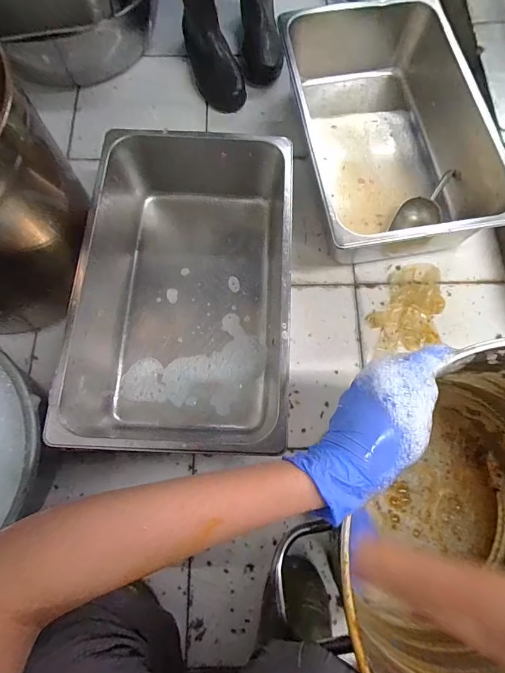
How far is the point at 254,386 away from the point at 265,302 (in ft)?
0.532

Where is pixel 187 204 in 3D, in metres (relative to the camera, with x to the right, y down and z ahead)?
(-0.135, -0.276, 0.747)

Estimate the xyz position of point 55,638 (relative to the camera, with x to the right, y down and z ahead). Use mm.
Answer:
(-130, 199, 252)

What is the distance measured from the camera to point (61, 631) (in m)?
0.257

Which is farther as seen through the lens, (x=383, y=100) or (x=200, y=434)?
(x=383, y=100)

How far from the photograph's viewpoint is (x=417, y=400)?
278 mm

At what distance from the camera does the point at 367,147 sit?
796 millimetres

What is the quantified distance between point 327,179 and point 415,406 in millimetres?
629

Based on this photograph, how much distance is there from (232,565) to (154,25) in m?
1.156

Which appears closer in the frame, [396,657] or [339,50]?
[396,657]

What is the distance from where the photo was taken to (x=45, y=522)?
0.781ft

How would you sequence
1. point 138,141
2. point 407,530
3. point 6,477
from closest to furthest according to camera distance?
point 6,477, point 407,530, point 138,141

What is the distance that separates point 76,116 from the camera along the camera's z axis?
83.4 cm

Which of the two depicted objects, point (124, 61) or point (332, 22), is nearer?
point (332, 22)

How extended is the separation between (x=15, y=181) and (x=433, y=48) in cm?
80.3

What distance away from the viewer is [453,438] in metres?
0.627

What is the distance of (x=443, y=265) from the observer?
715 millimetres

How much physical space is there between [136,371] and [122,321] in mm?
100

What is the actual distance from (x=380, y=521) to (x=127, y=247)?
0.660m

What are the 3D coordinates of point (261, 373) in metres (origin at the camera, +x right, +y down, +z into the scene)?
(0.016, 0.065, 0.662)

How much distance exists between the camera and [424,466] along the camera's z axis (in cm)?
61.9

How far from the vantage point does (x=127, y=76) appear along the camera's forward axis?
34.36 inches

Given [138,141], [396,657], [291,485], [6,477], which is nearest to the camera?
[291,485]
